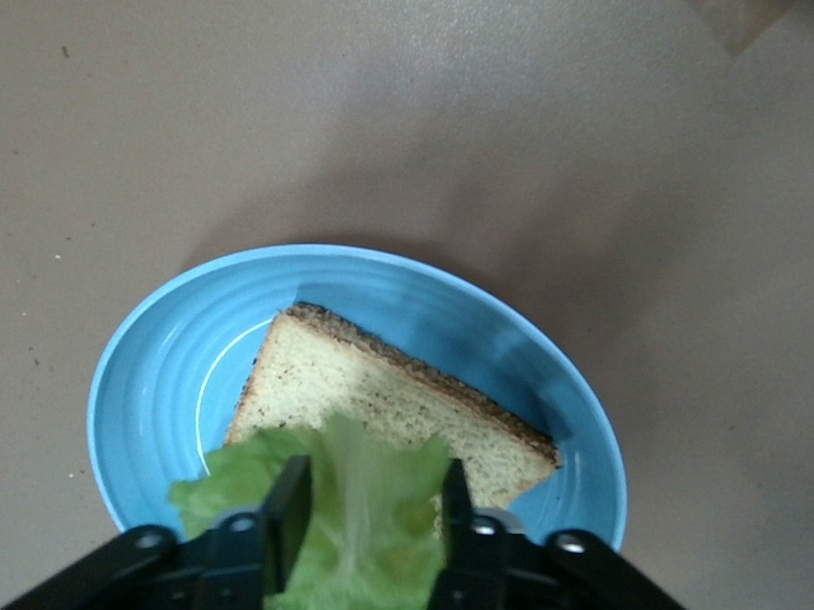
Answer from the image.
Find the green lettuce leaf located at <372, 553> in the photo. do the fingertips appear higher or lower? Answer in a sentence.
In the photo, the fingertips appear higher than the green lettuce leaf located at <372, 553>.
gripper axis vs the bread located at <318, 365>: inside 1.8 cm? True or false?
False.
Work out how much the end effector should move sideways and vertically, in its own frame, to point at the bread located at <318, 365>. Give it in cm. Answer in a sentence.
Aligning the claw with the bread located at <318, 365> in gripper coordinates takes 2.1 cm left and 3.8 cm up.
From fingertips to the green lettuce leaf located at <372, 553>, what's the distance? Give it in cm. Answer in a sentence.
The straight-line distance between the gripper tips and the green lettuce leaf located at <372, 553> is 2.1 cm.
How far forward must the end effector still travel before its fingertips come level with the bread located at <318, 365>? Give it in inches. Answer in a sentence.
The forward offset of the bread located at <318, 365> from the gripper's fingertips along the gripper's pointing direction is 0.5 in.
